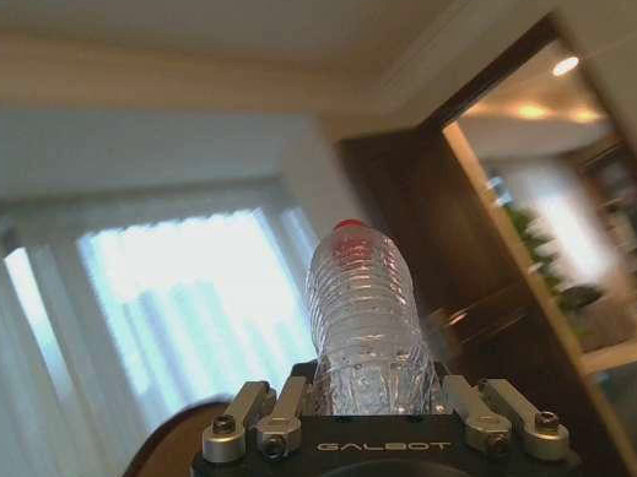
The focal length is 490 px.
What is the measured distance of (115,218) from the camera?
9.181 ft

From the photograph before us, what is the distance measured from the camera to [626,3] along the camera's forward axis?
211.9 centimetres

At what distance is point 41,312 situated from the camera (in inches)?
91.97

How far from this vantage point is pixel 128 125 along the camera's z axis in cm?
208.6

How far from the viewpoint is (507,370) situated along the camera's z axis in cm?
231.8

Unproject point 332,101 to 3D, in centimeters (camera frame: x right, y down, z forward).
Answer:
(8.0, -79.2, 282.9)

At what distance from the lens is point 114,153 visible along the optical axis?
2.254 metres

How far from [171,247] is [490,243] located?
6.035ft

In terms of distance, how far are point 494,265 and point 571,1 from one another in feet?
4.385

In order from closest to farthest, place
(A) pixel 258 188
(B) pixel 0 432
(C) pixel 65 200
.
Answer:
(B) pixel 0 432 < (C) pixel 65 200 < (A) pixel 258 188

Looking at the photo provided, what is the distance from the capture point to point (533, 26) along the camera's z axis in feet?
7.990

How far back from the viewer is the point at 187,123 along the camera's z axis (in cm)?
225.4

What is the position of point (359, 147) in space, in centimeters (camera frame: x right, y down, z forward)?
(21.4, -47.7, 256.7)

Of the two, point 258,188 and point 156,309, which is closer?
point 156,309

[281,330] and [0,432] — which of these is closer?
[0,432]

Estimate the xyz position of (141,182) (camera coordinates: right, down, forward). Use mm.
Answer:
(-926, -294, 2598)

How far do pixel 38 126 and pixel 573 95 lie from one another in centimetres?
247.7

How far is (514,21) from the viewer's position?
2.498m

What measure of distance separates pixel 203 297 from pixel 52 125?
4.191 ft

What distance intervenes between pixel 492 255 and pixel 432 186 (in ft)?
1.653

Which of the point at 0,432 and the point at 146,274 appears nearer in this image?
the point at 0,432

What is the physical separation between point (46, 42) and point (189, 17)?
0.533 metres

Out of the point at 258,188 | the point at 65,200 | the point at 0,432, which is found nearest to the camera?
the point at 0,432
